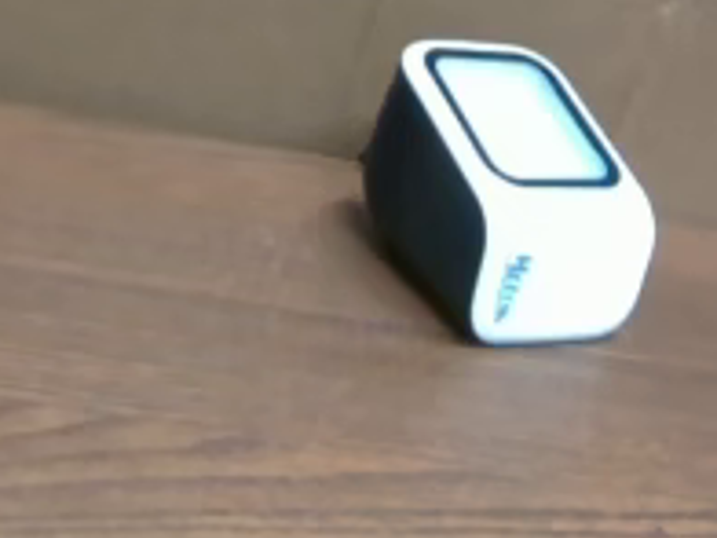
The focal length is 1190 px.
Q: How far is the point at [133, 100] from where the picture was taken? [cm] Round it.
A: 62
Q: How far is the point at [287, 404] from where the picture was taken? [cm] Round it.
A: 44
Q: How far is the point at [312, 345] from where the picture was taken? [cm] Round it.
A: 48
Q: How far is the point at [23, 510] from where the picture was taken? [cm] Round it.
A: 35
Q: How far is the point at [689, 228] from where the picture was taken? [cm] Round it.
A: 70
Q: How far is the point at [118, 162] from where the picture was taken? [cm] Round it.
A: 57
